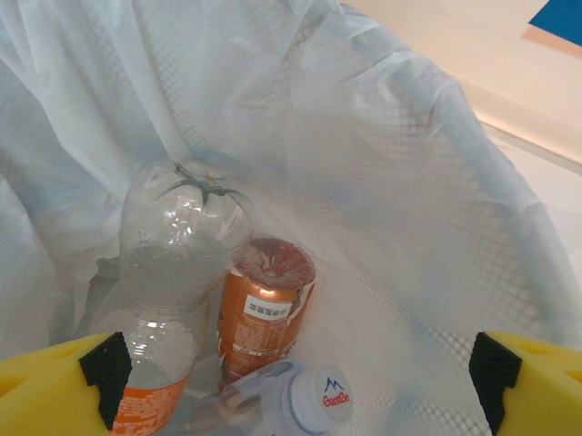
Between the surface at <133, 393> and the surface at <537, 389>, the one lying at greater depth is the surface at <133, 393>.
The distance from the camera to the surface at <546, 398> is 66 mm.
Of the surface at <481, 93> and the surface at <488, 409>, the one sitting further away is the surface at <481, 93>.
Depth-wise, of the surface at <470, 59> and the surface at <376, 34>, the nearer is the surface at <376, 34>.
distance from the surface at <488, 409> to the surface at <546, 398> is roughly 24 mm
